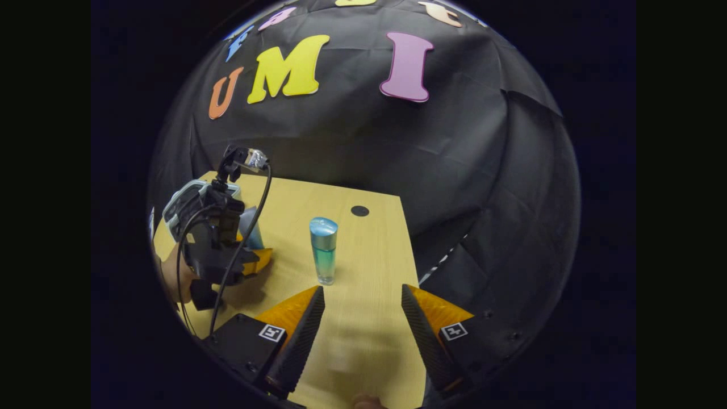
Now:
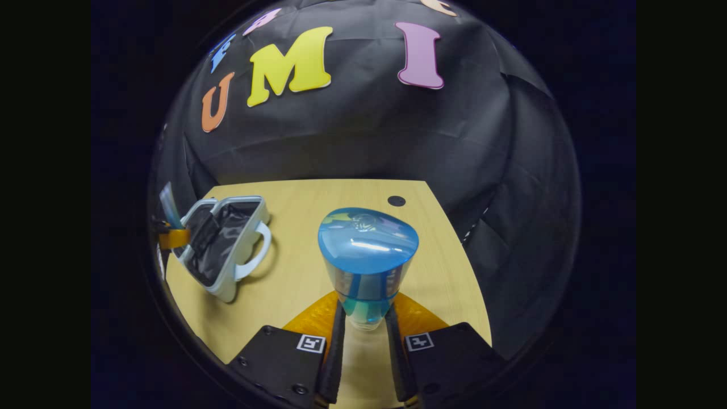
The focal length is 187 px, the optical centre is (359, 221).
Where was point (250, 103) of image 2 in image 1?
[249, 100]
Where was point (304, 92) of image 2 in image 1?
[293, 97]
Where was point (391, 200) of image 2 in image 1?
[354, 209]
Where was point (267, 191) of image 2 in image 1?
[246, 184]
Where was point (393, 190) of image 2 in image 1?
[361, 200]
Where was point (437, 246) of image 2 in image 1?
[384, 261]
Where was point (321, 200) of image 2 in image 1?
[290, 200]
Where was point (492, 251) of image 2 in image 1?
[465, 278]
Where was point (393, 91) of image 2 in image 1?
[373, 103]
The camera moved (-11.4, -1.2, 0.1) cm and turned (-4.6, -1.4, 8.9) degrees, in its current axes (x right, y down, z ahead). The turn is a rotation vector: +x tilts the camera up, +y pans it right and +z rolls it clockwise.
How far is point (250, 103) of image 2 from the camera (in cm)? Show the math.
Match in image 1: (249, 100)
Lens distortion: too large to triangulate
Depth by eye ~ 48.1 cm
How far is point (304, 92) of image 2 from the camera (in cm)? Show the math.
Match in image 1: (293, 97)
Lens distortion: too large to triangulate
Depth by eye ~ 46.8 cm
